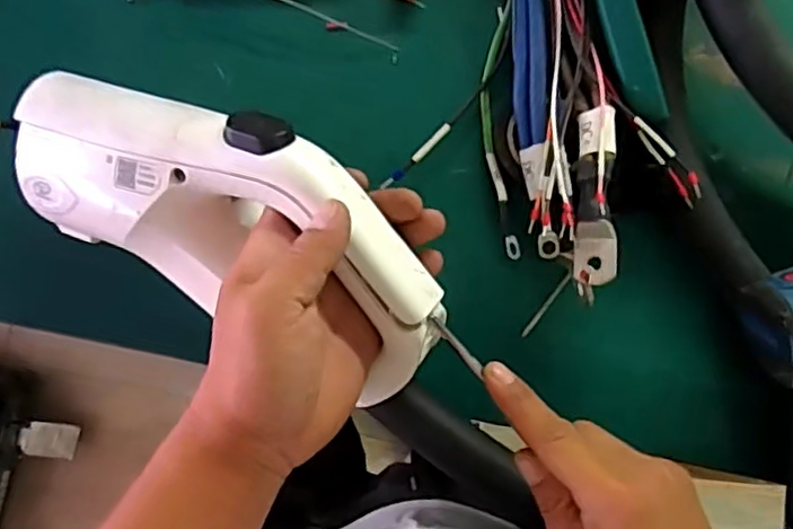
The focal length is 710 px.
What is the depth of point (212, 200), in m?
0.314
